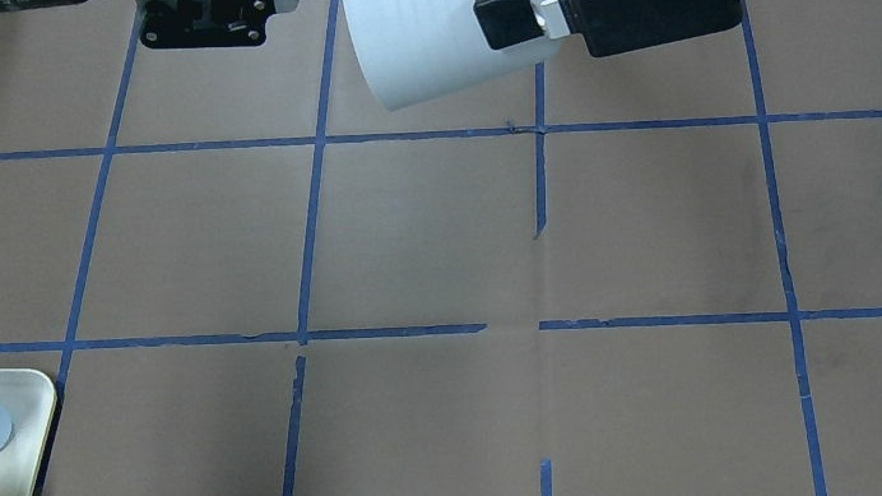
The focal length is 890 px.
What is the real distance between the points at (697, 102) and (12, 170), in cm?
76.9
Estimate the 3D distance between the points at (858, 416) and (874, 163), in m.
0.29
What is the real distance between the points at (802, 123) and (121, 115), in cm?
77.1
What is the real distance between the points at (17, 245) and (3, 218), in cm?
4.9
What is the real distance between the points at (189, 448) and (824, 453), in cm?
59.8
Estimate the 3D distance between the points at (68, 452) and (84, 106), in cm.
42.3
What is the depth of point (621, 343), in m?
0.87
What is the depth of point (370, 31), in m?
0.37
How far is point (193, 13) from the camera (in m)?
0.43
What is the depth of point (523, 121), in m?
0.99
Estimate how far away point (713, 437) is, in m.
0.83
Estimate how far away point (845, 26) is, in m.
1.02
